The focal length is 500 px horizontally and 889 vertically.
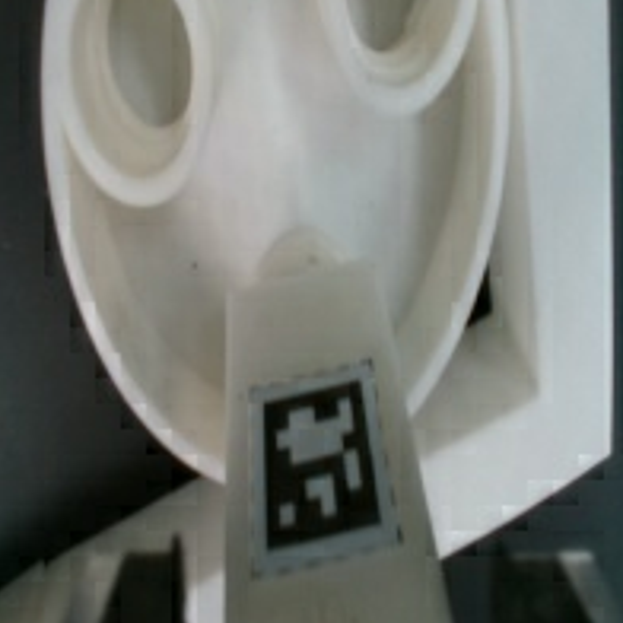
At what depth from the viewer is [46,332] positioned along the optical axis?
14.5cm

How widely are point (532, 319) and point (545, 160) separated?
24mm

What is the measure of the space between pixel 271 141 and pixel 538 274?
0.070 metres

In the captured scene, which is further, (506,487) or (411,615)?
(506,487)

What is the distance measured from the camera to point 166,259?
0.443 ft

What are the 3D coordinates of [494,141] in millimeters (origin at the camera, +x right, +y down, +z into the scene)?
(42, -22, 118)

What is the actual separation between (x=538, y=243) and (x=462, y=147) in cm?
2.3

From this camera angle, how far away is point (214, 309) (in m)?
0.140

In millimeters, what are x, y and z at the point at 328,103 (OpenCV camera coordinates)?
(5, -31, 133)

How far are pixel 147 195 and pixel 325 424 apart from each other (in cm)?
5.0

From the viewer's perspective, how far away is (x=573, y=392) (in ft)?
0.446

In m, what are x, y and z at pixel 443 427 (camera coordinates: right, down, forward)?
(0.037, 0.018, 0.140)

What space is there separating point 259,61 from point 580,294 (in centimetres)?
8.8

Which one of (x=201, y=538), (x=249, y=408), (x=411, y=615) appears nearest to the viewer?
(x=411, y=615)

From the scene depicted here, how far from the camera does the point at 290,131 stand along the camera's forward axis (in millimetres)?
133

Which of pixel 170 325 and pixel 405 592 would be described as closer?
pixel 405 592

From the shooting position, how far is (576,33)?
0.372 ft

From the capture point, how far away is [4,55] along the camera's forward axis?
12.8cm

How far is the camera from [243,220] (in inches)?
5.40

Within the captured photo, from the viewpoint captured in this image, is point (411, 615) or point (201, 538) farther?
point (201, 538)

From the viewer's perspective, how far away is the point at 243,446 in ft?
0.322

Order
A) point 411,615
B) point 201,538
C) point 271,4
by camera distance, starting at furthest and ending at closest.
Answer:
1. point 201,538
2. point 271,4
3. point 411,615

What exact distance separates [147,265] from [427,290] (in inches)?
2.98
